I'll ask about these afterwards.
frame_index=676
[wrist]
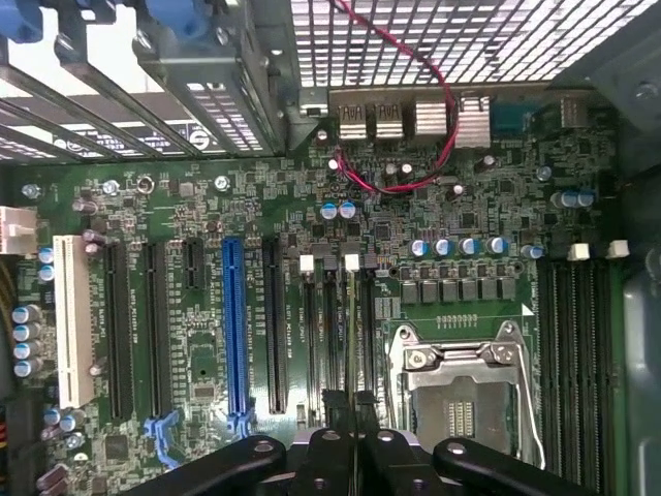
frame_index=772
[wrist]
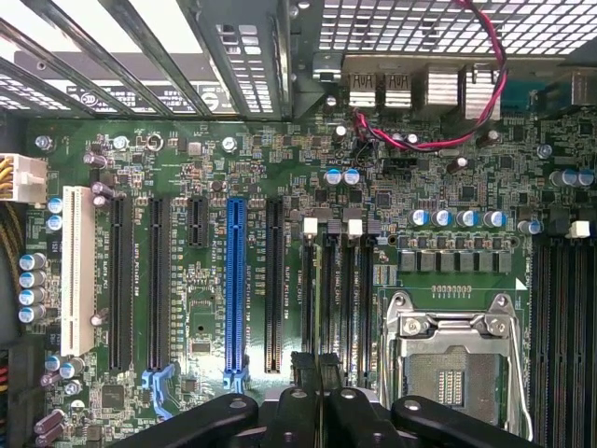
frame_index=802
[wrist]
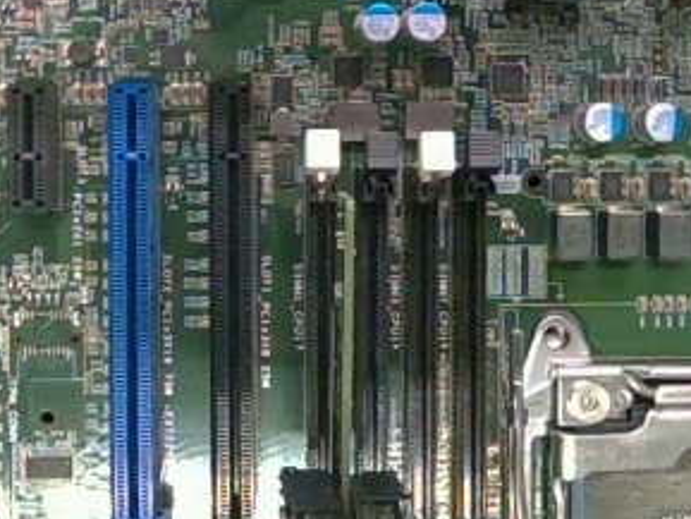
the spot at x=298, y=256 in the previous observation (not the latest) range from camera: 7.8 inches
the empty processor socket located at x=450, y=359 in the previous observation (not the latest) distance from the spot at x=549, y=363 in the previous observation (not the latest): 2.2 inches
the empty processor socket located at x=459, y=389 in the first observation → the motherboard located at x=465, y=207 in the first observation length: 3.8 inches
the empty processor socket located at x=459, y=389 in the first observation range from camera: 8.4 inches
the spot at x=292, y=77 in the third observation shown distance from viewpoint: 7.6 inches
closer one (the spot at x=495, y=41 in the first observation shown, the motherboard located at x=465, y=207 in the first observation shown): the spot at x=495, y=41 in the first observation shown
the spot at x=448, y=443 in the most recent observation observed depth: 8.0 inches
